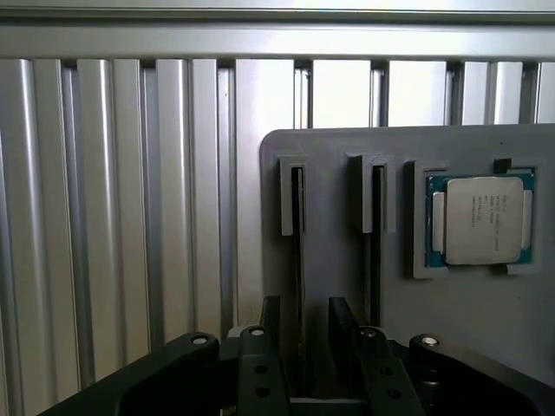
Distance of the spot at (378, 85) from the lens?
A) 18 cm
B) 32 cm
Answer: A
Please report the distance between the lens and the spot at (133, 346).
A) 19 cm
B) 26 cm
C) 37 cm
Answer: A
For this image, is the camera closer to the spot at (447, 285) or not, when compared with the spot at (284, 213)?
A) Yes
B) No
Answer: B
